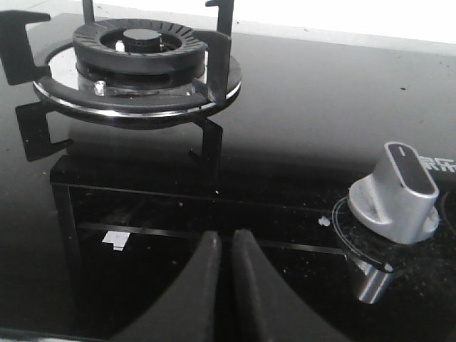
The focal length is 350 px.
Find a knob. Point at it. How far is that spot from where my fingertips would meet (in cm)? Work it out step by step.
Where the fingertips would meet: at (227, 256), depth ≈ 11.6 cm
Knob: at (392, 201), depth ≈ 16.0 cm
Ahead = object depth - fingertip depth = 16.0 - 11.6 = 4.4 cm
Right of the fingertips ≈ 7.5 cm
Down from the fingertips ≈ -1.3 cm
Distance = √(ahead² + right² + down²) = √(4.4² + 7.5² + (-1.3)²) = 8.8 cm
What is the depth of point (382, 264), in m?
0.17
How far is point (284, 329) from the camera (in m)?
0.06
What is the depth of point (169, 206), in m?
0.19
